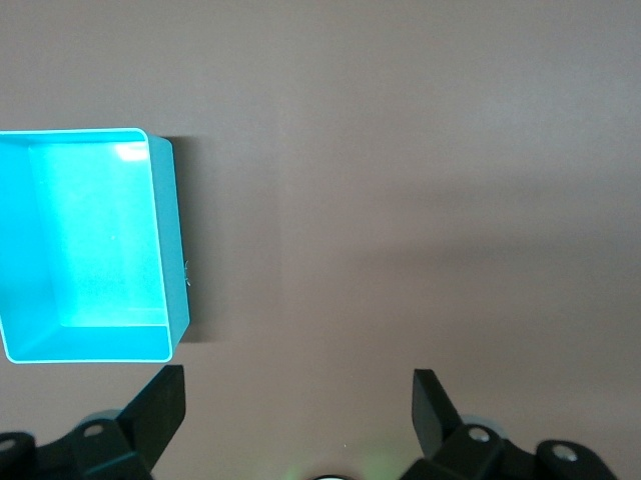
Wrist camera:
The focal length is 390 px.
Question: Is the point at 589,145 out past 90 centimeters from the camera?
Answer: no

Question: Is the point at 486,461 out past 4.8 centimeters from the camera?
Answer: yes

Question: Is the bin at 85,245 out past 30 centimeters from the camera?
Answer: yes

Question: Is the point at 241,260 out past 80 centimeters from the camera?
Answer: no

Question: Is the point at 138,183 out past 30 centimeters from the camera?
Answer: yes

